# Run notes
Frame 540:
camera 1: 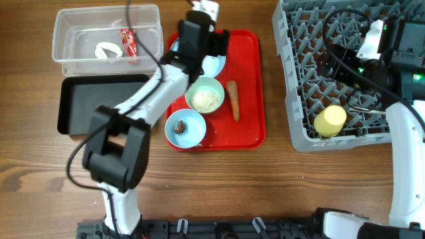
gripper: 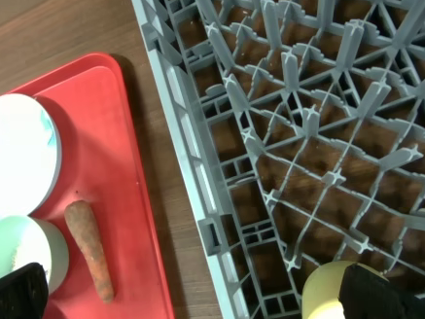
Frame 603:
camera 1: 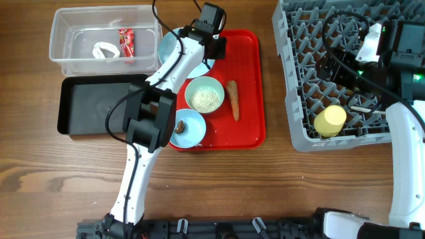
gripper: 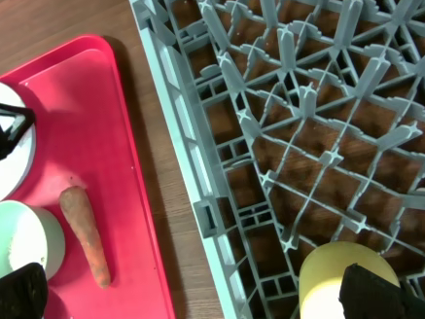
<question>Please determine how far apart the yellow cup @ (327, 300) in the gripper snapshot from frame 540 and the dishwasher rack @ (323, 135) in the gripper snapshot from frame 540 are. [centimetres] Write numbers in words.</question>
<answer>eighteen centimetres</answer>
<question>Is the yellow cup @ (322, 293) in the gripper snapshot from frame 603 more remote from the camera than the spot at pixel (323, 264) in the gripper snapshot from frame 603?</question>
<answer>nope</answer>
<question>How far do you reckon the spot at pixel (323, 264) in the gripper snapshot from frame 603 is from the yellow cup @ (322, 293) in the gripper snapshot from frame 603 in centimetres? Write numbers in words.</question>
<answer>four centimetres</answer>
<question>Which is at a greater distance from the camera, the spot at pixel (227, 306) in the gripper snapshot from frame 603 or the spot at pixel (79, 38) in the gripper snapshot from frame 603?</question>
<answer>the spot at pixel (79, 38) in the gripper snapshot from frame 603</answer>
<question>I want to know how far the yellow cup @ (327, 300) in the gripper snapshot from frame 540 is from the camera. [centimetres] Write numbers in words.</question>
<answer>twenty-one centimetres</answer>
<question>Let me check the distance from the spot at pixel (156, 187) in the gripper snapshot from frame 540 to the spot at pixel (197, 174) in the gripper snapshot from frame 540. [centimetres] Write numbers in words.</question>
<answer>twelve centimetres</answer>
